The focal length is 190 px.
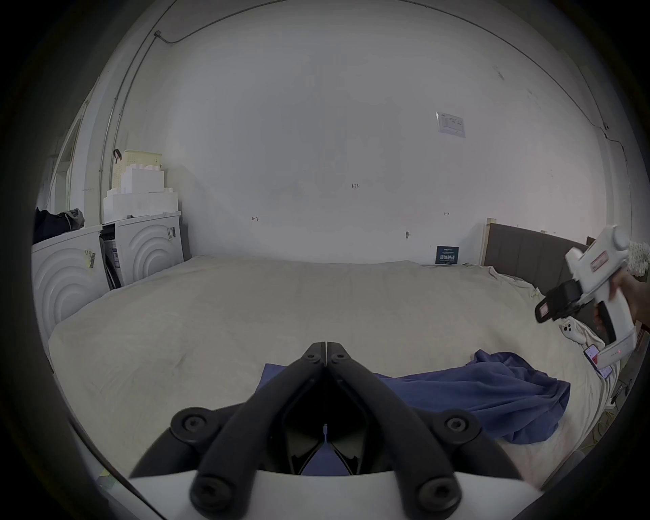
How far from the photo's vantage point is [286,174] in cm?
109.6

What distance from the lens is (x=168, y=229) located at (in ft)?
3.31

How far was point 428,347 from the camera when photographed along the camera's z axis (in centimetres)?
39.8

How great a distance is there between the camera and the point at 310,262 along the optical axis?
1113 mm

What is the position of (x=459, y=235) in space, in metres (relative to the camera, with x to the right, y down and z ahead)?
(0.903, -0.172, 1.083)

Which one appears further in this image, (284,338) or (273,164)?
(273,164)

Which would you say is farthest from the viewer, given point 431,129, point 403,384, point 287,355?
point 431,129

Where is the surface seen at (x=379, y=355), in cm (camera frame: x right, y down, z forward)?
(12.1, 21.4, 38.6)

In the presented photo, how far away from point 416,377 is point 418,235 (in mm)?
987

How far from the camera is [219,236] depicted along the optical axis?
4.085 feet

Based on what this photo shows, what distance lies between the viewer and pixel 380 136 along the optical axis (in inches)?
38.68

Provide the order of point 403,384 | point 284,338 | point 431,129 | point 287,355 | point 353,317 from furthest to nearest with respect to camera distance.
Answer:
point 431,129 → point 353,317 → point 284,338 → point 287,355 → point 403,384

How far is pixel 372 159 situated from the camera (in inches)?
40.49

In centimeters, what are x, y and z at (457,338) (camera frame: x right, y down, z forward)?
(35.4, 20.9, 40.8)

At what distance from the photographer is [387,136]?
0.98 meters

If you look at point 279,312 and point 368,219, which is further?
point 368,219

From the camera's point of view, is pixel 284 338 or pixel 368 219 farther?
pixel 368 219

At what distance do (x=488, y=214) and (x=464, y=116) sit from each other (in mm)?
726

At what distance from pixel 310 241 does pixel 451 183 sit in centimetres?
100.0

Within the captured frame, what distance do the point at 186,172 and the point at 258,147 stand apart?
25.95 inches

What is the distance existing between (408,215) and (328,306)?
0.82 meters

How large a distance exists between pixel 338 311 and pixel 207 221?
120.5 centimetres

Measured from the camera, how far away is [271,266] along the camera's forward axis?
101.0cm
